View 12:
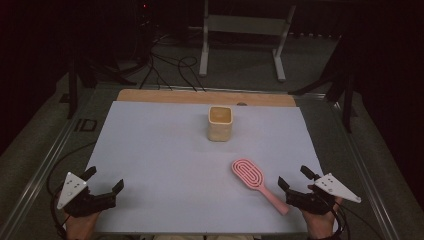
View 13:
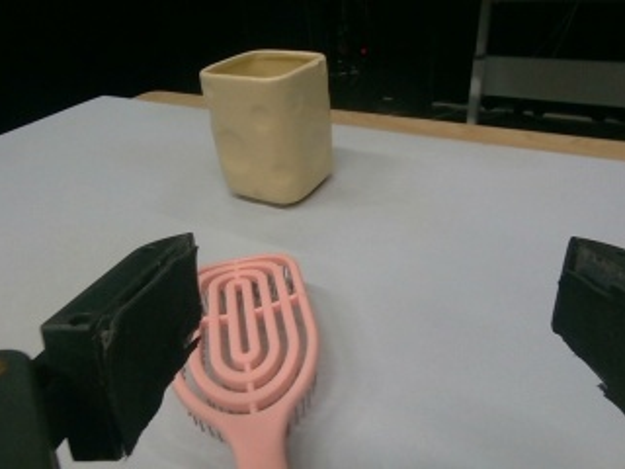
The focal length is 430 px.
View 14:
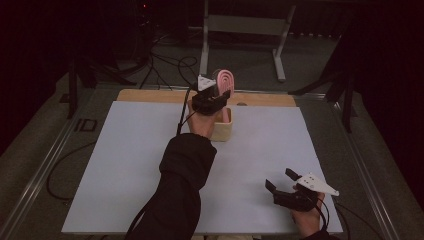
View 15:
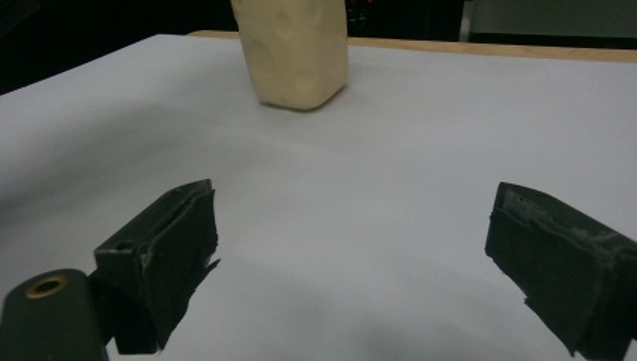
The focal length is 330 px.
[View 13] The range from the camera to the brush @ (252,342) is 212 millimetres.
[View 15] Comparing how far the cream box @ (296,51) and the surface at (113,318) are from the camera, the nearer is the surface at (113,318).
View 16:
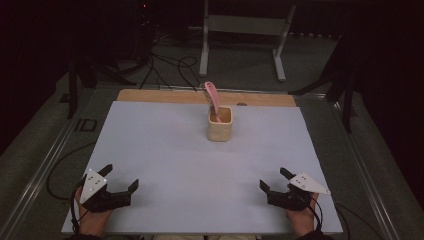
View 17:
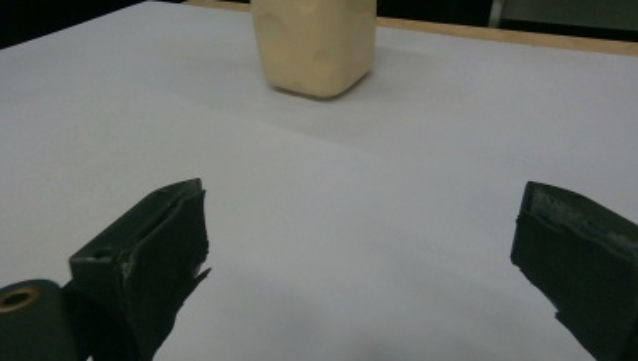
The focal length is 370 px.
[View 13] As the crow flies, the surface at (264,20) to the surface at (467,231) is 1510 millimetres.
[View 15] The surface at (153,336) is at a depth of 68 millimetres.
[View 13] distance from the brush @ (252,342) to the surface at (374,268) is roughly 114 millimetres
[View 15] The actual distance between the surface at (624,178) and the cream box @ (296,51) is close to 247 millimetres.
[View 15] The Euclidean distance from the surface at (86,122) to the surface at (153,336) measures 385 millimetres.
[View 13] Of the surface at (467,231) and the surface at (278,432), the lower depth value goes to the surface at (278,432).
